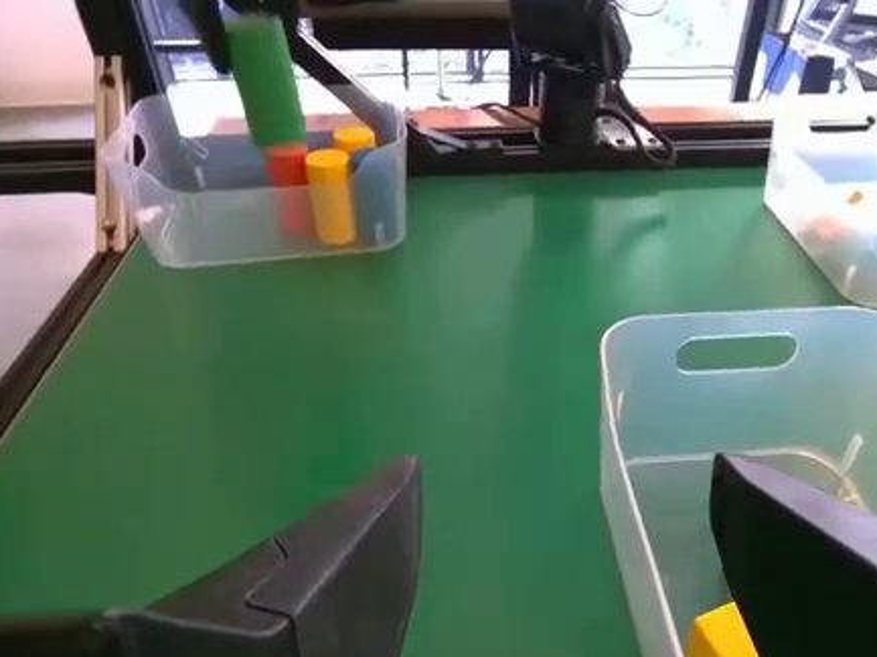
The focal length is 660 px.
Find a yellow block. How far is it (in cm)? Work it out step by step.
Location: (327, 161)
Endpoints: (326, 150), (335, 245)
Span in the image = √((335 - 326)² + (245 - 150)²) = 95 px
True span ≈ 6.5 cm
Depth = focal length × true span / span in the image = 660 × 6.5 / 95 = 45.2 cm
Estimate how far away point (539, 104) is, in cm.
60.6
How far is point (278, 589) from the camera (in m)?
0.063
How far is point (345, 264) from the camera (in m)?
0.471
